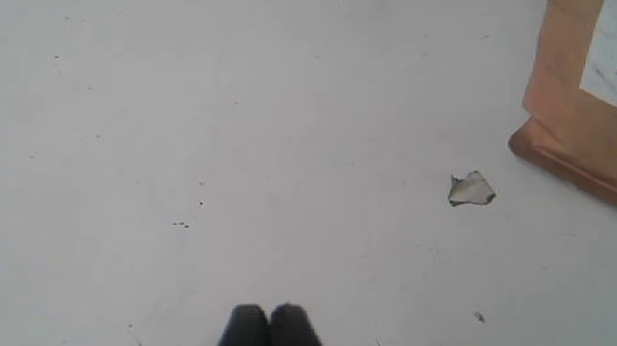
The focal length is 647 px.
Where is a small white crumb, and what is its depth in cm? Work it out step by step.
Position in the image: (471, 189)
Edges: (450, 188), (492, 186)
Size in the image = sqrt((492 - 450)**2 + (188 - 186)**2) = 42 px
Physical size ~ 1.9 cm
Depth = focal length * physical size / size in the image = 647 * 1.9 / 42 = 29.3 cm
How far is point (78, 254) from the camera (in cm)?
33.3
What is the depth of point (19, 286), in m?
0.326
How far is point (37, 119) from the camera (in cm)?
42.9
